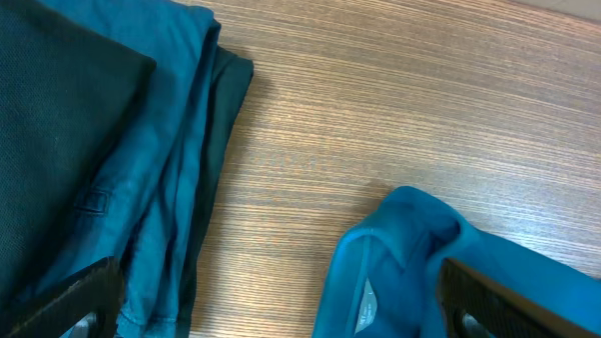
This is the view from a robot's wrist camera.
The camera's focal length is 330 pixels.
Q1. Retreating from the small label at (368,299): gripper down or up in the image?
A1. up

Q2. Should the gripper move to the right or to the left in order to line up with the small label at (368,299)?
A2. right

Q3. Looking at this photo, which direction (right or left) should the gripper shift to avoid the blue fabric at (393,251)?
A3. left

